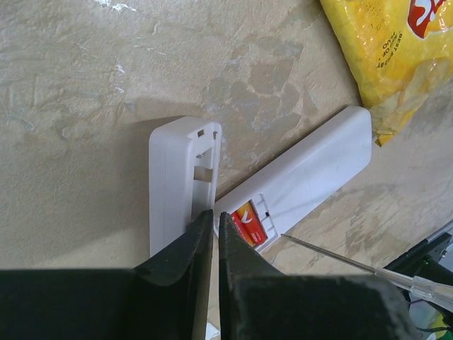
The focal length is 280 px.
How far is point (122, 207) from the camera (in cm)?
14.1
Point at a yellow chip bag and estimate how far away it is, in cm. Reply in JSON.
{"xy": [396, 49], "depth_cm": 17.1}
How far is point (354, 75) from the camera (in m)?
0.177
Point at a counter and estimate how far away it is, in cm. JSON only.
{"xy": [85, 85], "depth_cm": 11.0}
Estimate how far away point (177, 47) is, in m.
0.122
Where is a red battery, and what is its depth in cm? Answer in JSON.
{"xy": [248, 223], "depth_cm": 17.2}
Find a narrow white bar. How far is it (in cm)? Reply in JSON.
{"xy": [173, 183], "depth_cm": 12.4}
